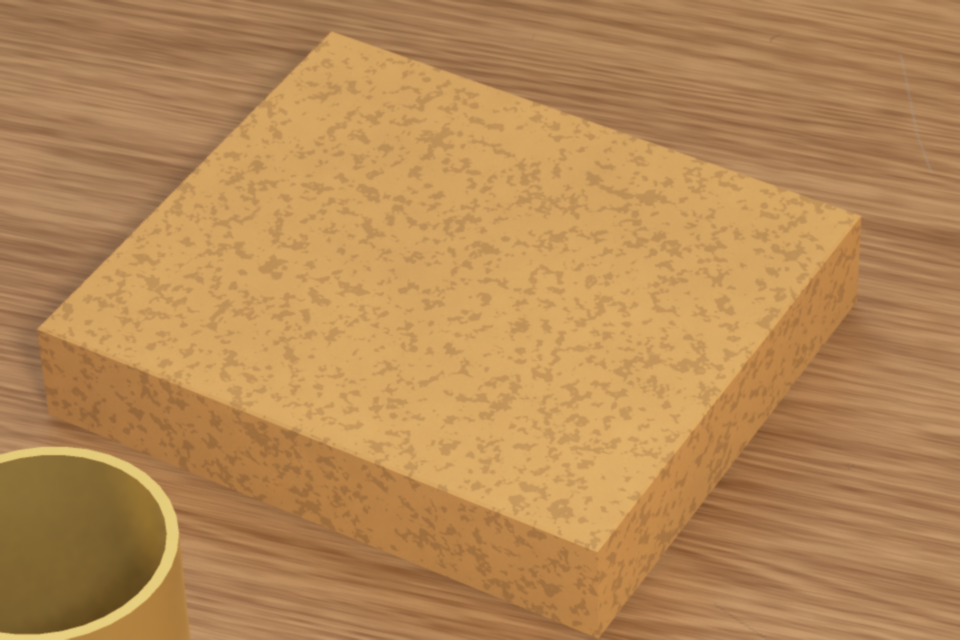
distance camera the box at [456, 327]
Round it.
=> 1.10 metres.
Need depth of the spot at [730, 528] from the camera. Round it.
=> 1.08 metres.
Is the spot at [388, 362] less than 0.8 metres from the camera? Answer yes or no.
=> No.
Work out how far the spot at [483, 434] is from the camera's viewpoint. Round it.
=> 1.06 metres.
